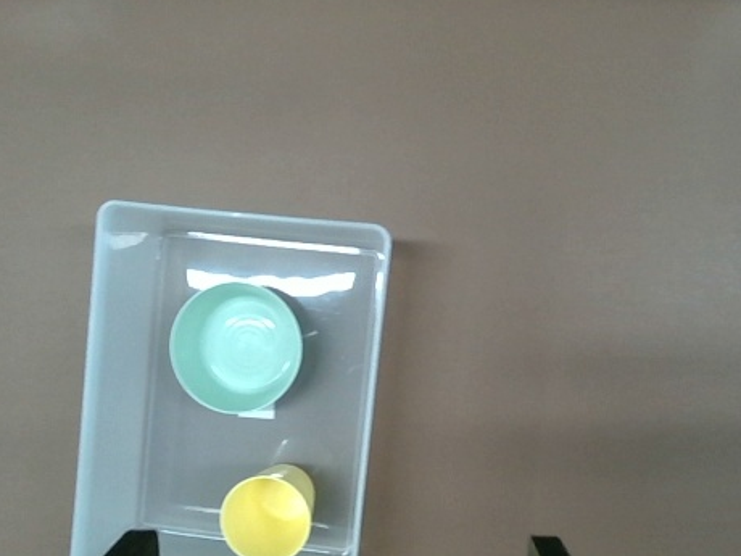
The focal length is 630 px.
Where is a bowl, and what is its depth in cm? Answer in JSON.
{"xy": [235, 348], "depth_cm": 61.3}
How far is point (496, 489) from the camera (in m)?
0.60
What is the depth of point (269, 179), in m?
0.60
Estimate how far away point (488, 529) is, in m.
0.60
